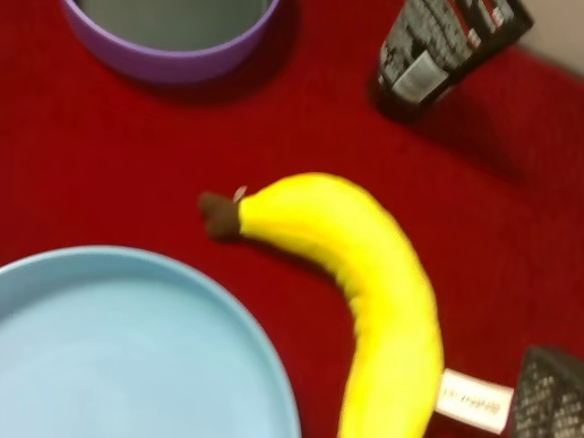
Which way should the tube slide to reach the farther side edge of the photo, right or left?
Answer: left
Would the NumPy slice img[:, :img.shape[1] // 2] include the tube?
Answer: no
